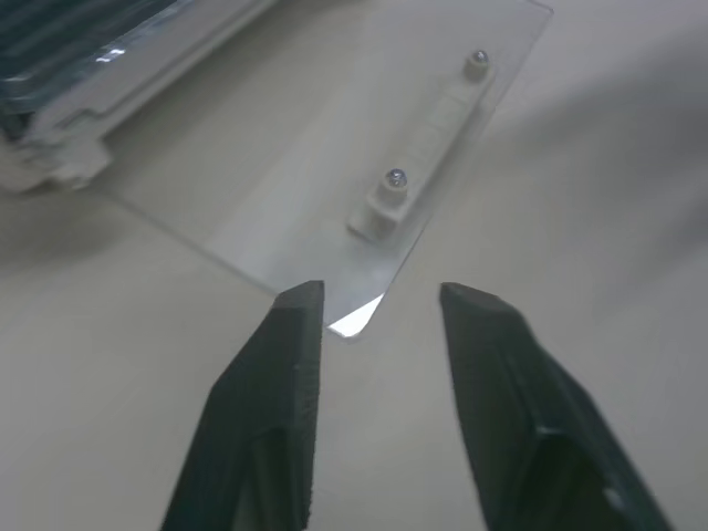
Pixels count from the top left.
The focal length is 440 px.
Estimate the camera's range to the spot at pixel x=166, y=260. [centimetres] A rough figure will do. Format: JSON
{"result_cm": 19}
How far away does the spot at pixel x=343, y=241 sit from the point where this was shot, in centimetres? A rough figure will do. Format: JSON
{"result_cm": 20}
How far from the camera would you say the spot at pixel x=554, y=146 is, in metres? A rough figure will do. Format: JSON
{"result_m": 0.23}
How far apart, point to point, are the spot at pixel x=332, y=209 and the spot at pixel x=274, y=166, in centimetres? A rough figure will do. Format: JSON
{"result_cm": 4}
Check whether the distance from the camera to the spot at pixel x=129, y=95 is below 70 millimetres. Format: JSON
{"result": false}
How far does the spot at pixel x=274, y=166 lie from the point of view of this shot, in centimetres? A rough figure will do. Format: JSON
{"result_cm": 21}
